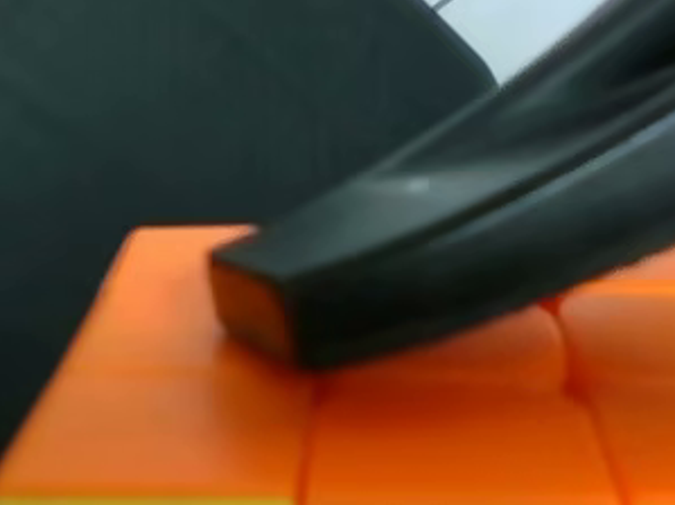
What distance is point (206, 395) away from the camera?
8.7 cm

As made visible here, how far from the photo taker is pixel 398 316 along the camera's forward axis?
8.0cm

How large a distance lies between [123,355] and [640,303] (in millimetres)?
39

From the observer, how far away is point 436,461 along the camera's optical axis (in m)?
0.08

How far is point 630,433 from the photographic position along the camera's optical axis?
82mm

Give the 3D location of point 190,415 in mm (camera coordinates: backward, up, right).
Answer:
(-84, -10, -9)

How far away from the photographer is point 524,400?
8.7cm

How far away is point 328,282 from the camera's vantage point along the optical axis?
80 millimetres

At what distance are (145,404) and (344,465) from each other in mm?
14

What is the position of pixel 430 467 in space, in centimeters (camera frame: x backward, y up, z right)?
(-7.8, -1.2, 0.5)

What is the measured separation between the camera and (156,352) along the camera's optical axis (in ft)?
0.31

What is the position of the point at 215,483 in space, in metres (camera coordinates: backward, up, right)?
(-0.076, -0.013, -0.007)

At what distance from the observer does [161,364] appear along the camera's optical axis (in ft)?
0.30

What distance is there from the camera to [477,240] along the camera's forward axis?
0.08 metres
